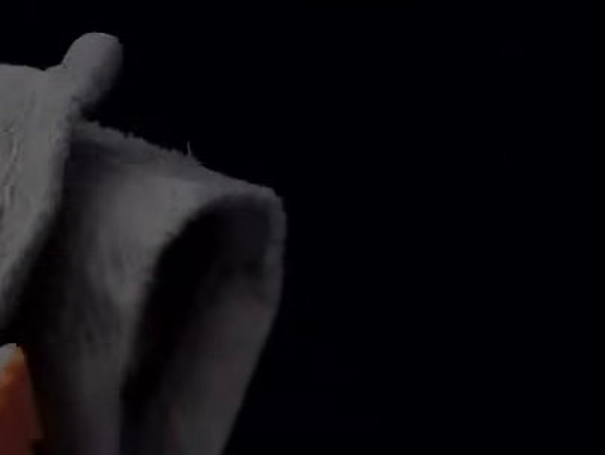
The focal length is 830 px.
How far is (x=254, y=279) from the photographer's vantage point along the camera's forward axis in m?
0.14

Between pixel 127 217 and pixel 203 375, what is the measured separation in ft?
0.12

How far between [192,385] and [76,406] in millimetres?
24

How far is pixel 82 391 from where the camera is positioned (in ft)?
0.38

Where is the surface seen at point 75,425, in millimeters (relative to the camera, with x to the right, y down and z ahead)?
(-35, 30, 117)

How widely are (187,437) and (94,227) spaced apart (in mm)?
42

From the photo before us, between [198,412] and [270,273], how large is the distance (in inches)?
1.04

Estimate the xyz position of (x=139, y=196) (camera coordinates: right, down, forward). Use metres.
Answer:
(-0.023, -0.004, 0.112)

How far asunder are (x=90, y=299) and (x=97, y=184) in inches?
0.65

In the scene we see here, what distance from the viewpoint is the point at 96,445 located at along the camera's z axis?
0.384ft

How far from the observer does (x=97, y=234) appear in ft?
0.37

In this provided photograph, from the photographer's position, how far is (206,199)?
0.11 metres

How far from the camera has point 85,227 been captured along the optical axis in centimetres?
11.4

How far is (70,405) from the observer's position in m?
0.12

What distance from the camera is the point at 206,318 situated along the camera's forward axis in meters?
0.14

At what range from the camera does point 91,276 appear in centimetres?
11.3

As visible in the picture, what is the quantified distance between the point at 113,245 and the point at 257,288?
33 millimetres

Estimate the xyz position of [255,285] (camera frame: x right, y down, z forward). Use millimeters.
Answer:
(-8, 10, 138)
